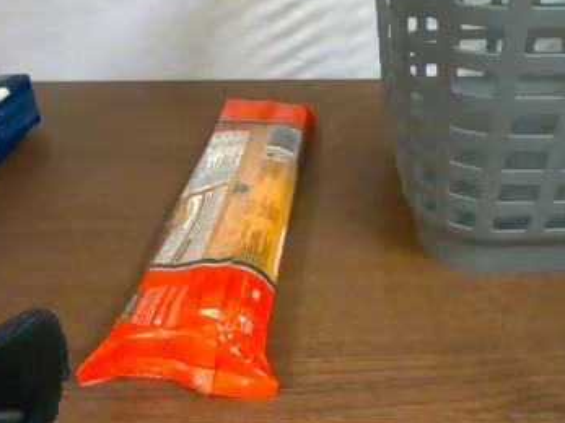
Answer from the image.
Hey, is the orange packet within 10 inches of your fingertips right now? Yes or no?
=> Yes
